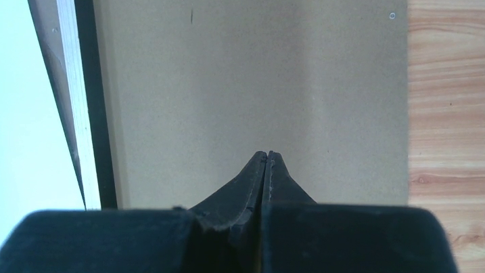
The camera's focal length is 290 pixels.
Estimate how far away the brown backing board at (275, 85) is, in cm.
24.6
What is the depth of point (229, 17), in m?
0.233
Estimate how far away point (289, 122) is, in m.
0.244
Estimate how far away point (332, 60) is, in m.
0.231
